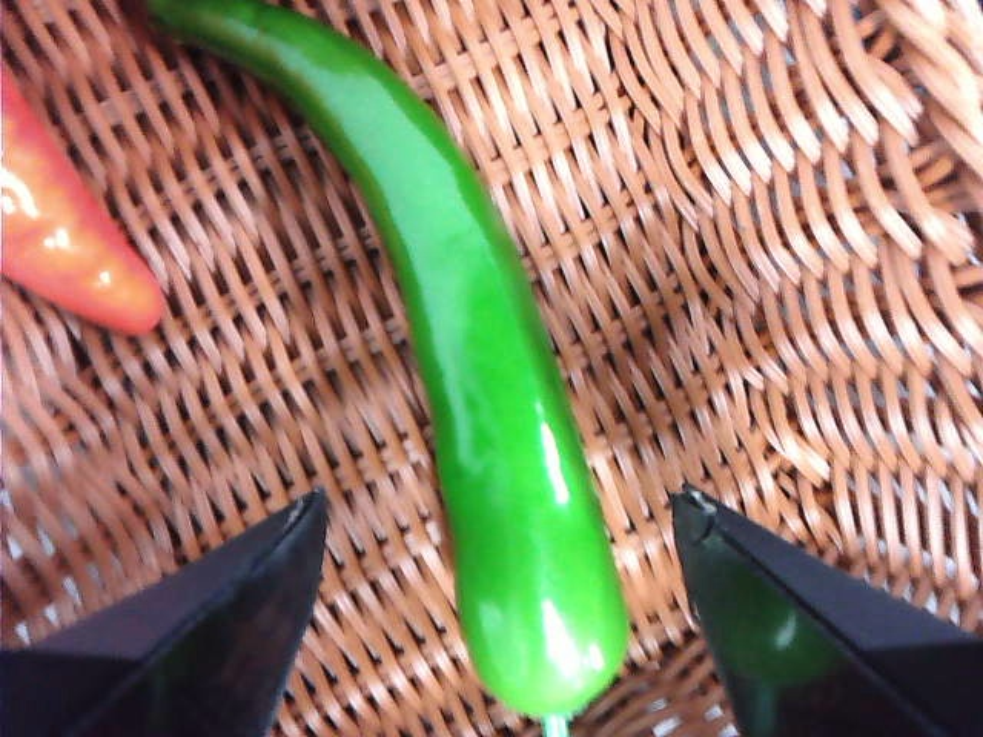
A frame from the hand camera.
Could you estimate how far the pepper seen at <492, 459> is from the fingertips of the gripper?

About 1.2 centimetres

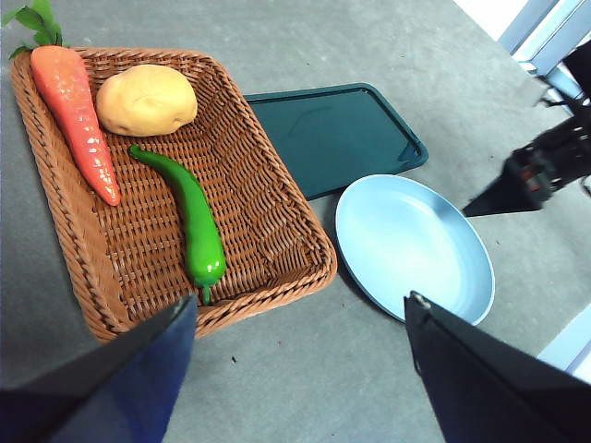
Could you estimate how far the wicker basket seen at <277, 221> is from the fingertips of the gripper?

About 26.0 centimetres

